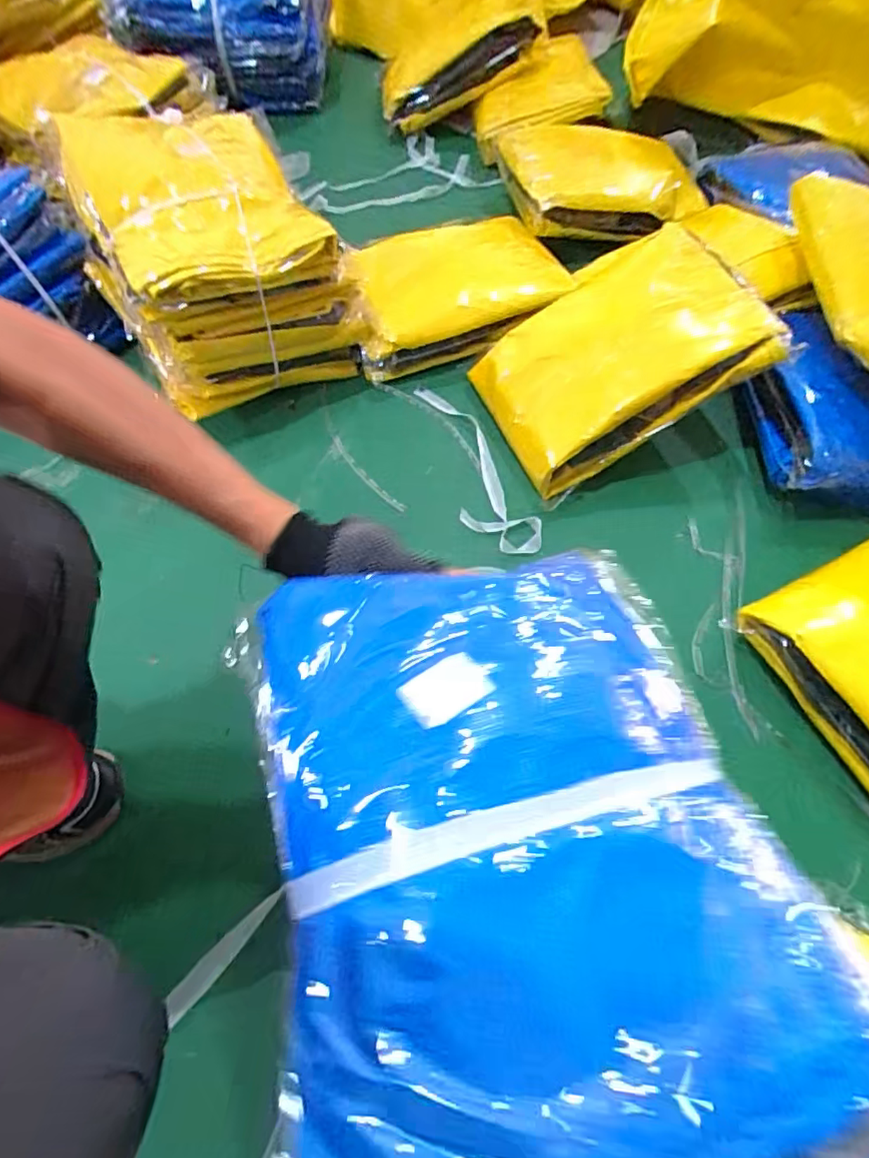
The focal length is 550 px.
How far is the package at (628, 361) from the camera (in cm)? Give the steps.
Opposite edges: (507, 445), (754, 290)
Real span ≈ 36.9 cm
Span in the image = sqrt((754 - 507)^2 + (445 - 290)^2) = 292 px
Depth = focal length * real span / span in the image = 550 * 36.9 / 292 = 69.5 cm
